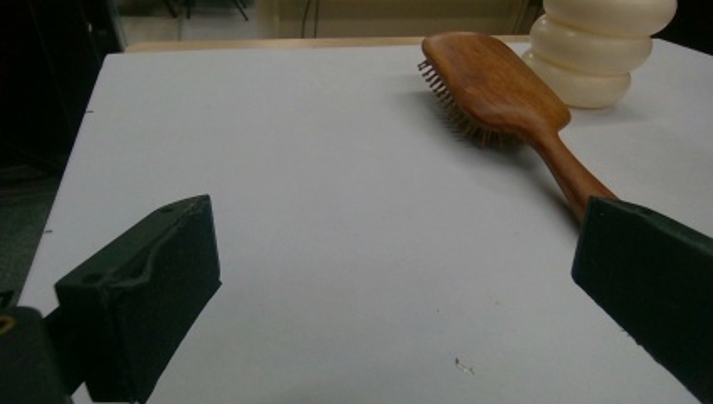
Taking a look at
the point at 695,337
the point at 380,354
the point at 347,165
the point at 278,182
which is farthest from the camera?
the point at 347,165

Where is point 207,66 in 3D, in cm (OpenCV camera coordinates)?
(-14.2, -12.9, 34.5)

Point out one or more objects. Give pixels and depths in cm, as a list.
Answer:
- hairbrush (505, 93): 25.2 cm

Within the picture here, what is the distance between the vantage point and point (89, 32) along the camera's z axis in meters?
1.138

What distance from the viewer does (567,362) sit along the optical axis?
0.481 feet

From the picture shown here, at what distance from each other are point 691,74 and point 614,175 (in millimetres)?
352

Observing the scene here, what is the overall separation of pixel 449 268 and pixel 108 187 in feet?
0.623

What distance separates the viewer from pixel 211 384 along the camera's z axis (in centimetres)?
12.8

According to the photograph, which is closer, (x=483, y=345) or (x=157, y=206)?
(x=483, y=345)

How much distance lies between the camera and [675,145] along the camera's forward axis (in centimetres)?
30.8

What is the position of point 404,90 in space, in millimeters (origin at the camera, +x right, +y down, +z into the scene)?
(45, -106, 345)

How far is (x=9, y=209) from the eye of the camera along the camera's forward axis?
106.2 centimetres

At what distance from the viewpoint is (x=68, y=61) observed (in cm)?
107.6

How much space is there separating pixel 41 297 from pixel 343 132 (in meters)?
0.195

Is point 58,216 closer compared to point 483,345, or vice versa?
point 483,345

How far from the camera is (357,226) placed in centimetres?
19.7

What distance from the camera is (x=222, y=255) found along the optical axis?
6.83 inches
